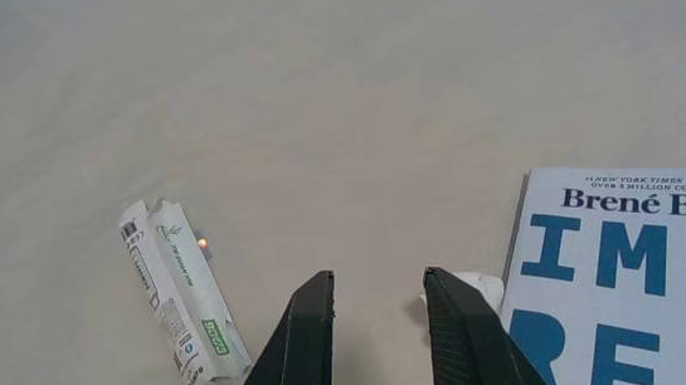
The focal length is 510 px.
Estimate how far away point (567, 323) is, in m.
0.234
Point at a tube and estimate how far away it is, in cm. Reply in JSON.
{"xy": [183, 301], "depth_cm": 27.9}
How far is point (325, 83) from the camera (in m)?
0.371
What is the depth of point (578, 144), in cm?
30.0
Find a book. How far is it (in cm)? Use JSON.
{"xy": [616, 341], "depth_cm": 22.2}
